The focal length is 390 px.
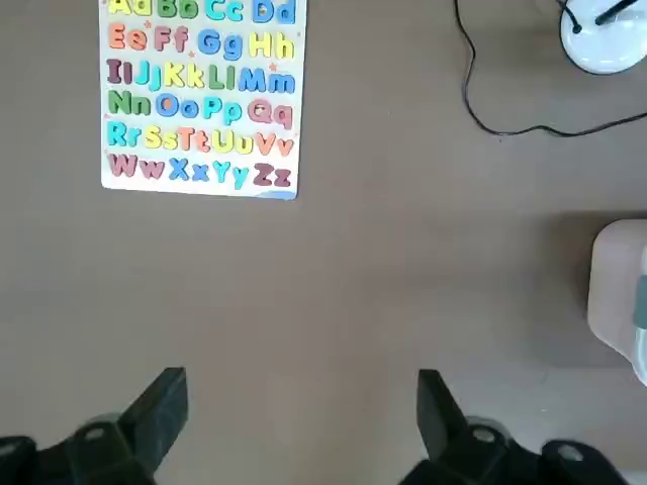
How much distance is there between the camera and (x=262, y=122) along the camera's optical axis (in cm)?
58.7

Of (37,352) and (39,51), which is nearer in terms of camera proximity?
(39,51)

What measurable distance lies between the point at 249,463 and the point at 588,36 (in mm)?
855

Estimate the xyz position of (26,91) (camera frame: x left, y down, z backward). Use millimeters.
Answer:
(448, -236, -584)

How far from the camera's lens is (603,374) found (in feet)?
2.114

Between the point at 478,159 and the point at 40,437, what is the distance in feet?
2.842

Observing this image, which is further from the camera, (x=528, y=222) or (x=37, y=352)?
(x=37, y=352)

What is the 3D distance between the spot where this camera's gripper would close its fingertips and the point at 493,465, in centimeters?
8.4

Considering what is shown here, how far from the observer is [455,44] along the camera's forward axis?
22.33 inches

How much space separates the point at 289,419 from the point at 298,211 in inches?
13.93

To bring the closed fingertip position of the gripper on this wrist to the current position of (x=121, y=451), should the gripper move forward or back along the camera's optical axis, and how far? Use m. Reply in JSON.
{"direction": "back", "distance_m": 0.068}

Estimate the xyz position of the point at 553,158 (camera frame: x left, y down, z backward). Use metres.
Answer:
(-0.346, -0.137, -0.590)

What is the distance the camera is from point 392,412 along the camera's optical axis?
2.165 feet

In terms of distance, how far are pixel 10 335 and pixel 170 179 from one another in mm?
383

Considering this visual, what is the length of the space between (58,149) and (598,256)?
32.76 inches

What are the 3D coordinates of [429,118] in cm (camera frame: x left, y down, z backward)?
(-15.5, -19.3, -58.4)

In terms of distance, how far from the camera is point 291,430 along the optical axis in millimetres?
668

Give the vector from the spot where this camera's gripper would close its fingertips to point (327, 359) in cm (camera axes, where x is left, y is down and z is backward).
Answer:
(-1.1, 13.3, -49.0)

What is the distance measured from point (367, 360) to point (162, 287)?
0.354 meters

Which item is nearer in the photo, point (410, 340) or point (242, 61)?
point (242, 61)

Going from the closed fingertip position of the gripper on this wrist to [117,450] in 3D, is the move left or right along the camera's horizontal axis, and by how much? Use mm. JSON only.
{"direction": "left", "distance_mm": 39}

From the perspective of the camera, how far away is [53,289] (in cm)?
63.3

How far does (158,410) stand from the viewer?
11.6cm

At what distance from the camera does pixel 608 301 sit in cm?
54.5

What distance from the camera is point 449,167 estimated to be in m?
0.595
